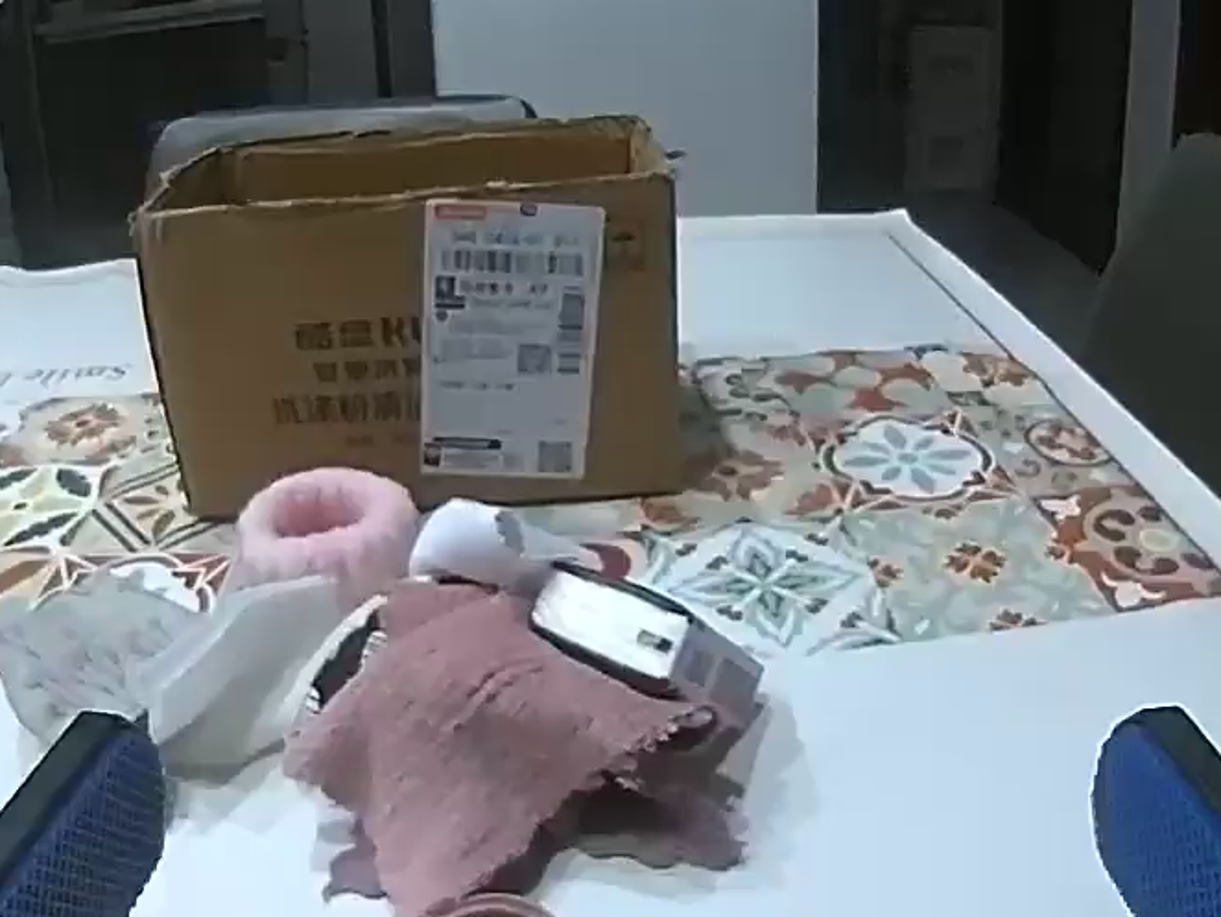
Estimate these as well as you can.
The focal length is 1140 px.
### Sorting the image centre and the box at (307, 275) by x descending, which comes first, the object or the centre?
the centre

### If a crop mistakenly cut the part of the box at (307, 275) out of the photo, which half was kept, left or right?
right

